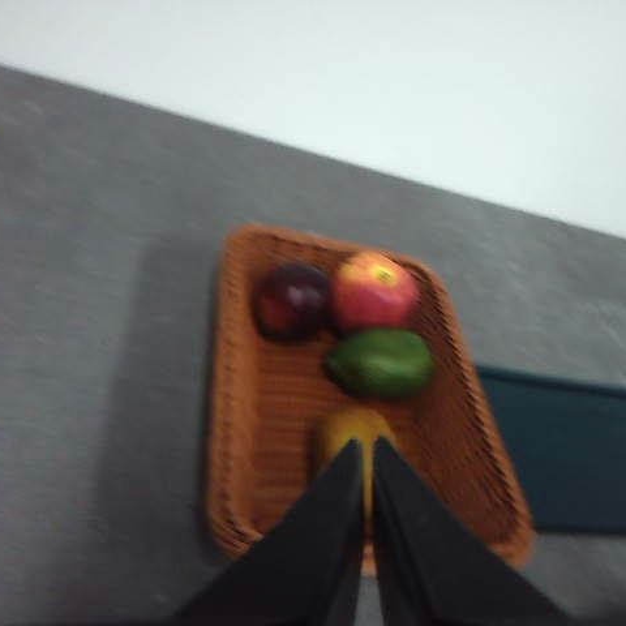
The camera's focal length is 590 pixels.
the basket at (273, 390) horizontal side vs hand: left
left or right the red fruit at (294, 296): left
end effector tip to the green fruit at (380, 361) distance: 31.2 cm
